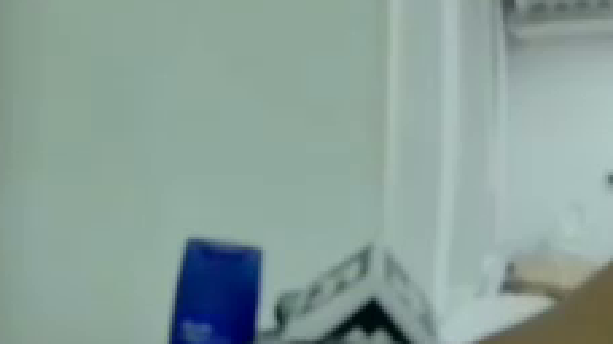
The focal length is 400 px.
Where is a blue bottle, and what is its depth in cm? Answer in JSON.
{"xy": [216, 294], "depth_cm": 24.0}
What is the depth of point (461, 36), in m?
2.00
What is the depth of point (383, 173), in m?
1.17
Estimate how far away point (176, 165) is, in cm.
50.2
